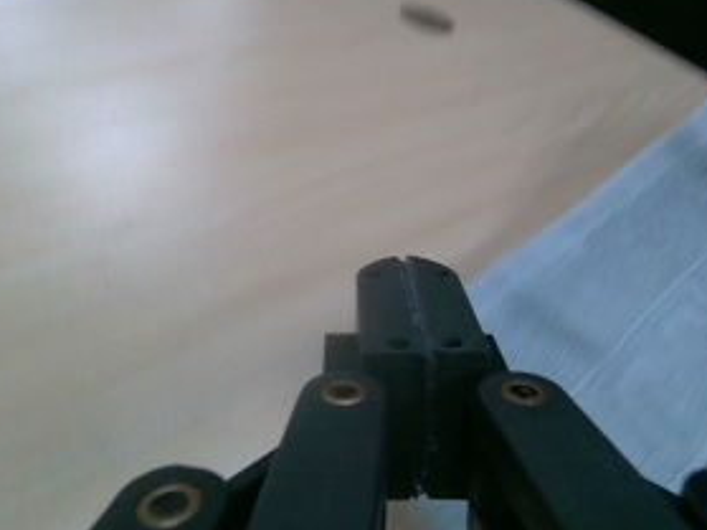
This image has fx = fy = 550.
Q: Find the distance between the towel at (700, 280) and the camera. [centimetres] Answer in a sentence.
A: From the viewpoint of this photo, the towel at (700, 280) is 26.3 centimeters away.
Q: Find the distance between the spot at pixel (432, 381) and the camera. [centimetres] Answer in a sentence.
A: From the viewpoint of this photo, the spot at pixel (432, 381) is 8.1 centimeters away.
Q: Find the distance between the spot at pixel (226, 287) and the camera. [centimetres] Answer in a sentence.
A: From the viewpoint of this photo, the spot at pixel (226, 287) is 21.8 centimeters away.
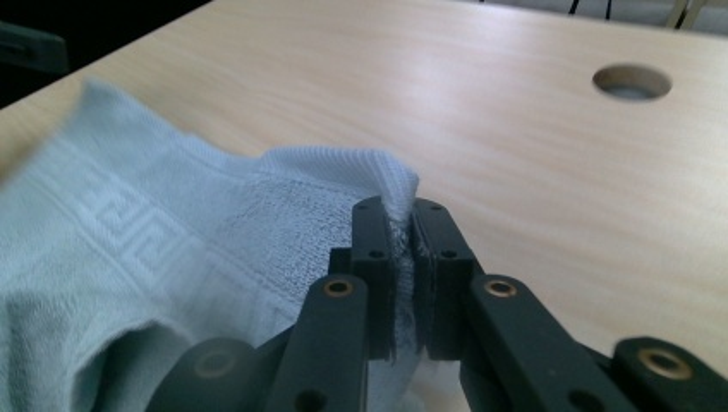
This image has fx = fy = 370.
Q: Find the distance between the spot at pixel (133, 225) and the camera. [centimetres] Answer in a sentence.
A: From the viewpoint of this photo, the spot at pixel (133, 225) is 24.1 centimeters away.
Q: Find the distance between the spot at pixel (352, 138) and the camera. [centimetres] Answer in a sentence.
A: From the viewpoint of this photo, the spot at pixel (352, 138) is 28.8 centimeters away.
Q: Find the distance between the cloth at (129, 232) and the camera. [centimetres] Answer in a sentence.
A: From the viewpoint of this photo, the cloth at (129, 232) is 23.9 centimeters away.
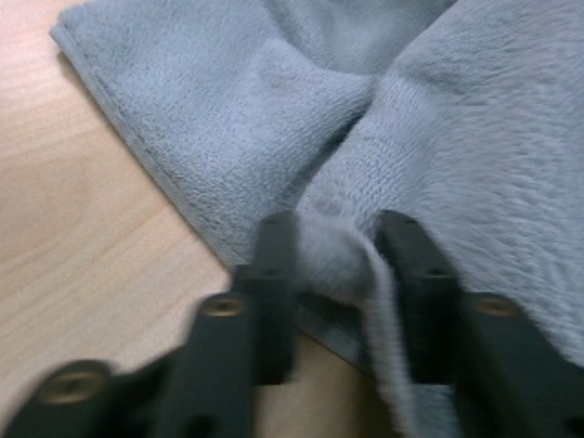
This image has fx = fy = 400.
Q: Find the distance between the spot at pixel (168, 41) and the camera. [centimetres] Answer in a sentence.
A: From the viewpoint of this photo, the spot at pixel (168, 41) is 16.9 centimeters away.
Q: Find the distance between the spot at pixel (181, 183) and the camera. [centimetres] Answer in a sentence.
A: From the viewpoint of this photo, the spot at pixel (181, 183) is 12.6 centimeters away.
Q: Find the distance between the spot at pixel (90, 283) and the camera. [centimetres] Answer in a sentence.
A: From the viewpoint of this photo, the spot at pixel (90, 283) is 12.0 centimeters away.
